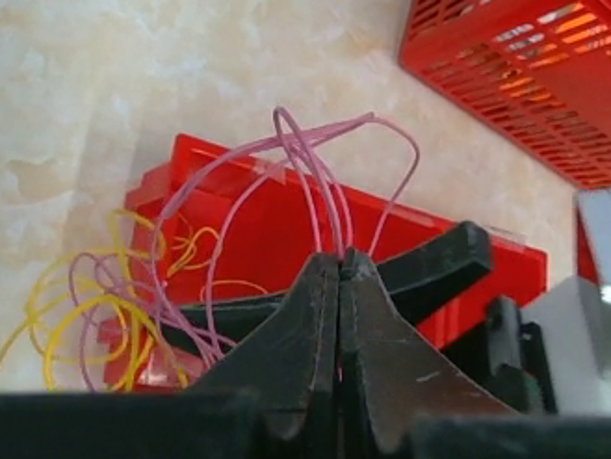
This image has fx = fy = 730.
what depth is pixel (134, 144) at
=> ~52.2 cm
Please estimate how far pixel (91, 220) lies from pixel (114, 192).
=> ~2.5 cm
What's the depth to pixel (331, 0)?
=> ~64.3 cm
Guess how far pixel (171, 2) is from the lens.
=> ~55.2 cm
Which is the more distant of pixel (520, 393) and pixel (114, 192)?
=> pixel (114, 192)
